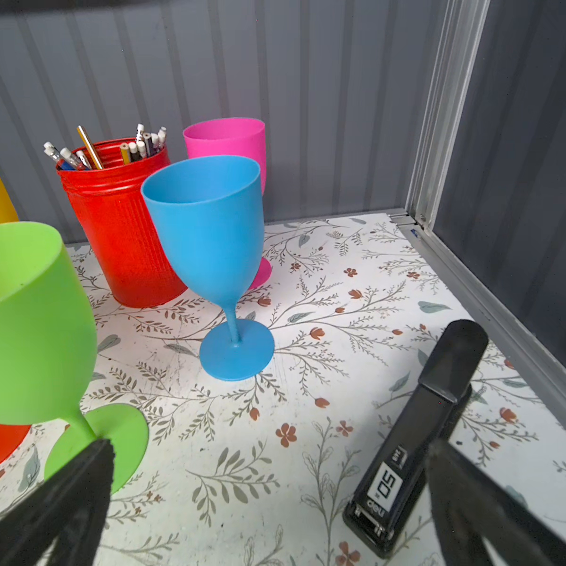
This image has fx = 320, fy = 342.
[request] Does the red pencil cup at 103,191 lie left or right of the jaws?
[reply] left
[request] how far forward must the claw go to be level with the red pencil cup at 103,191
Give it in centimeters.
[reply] 23.6
